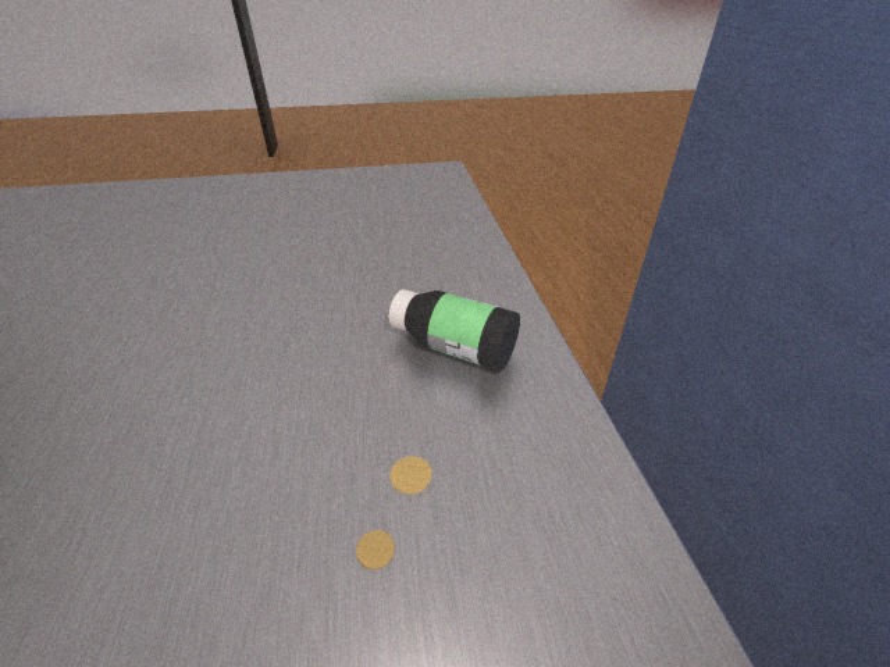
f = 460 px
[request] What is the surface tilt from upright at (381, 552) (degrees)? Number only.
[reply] 90
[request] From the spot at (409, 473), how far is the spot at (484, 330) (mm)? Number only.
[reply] 104
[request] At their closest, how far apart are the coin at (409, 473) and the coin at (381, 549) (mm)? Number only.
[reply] 24
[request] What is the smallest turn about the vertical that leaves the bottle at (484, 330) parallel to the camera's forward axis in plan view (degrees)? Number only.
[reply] 63
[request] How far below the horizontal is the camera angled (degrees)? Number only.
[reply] 39
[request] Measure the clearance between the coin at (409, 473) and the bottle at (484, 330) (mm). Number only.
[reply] 80
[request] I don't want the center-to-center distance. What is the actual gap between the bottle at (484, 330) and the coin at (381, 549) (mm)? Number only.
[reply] 128
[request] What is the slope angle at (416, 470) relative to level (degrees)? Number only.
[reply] 0
